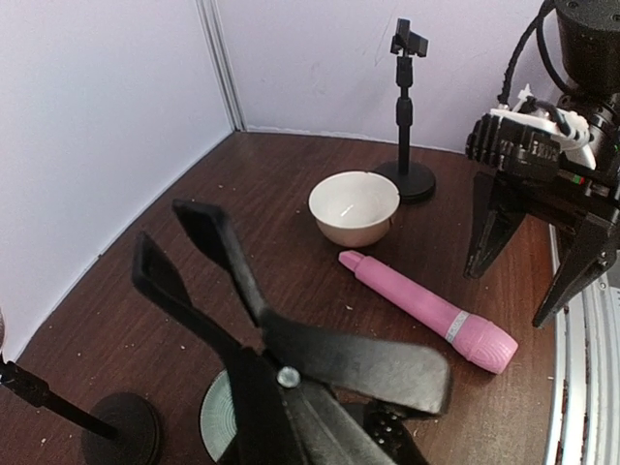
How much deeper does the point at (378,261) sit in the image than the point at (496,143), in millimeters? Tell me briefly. by 255 millimeters
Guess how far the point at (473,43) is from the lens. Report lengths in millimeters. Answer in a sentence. It's roughly 472 millimeters from the lens.
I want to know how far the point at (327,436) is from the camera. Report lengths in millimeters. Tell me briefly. Looks like 61 millimeters.
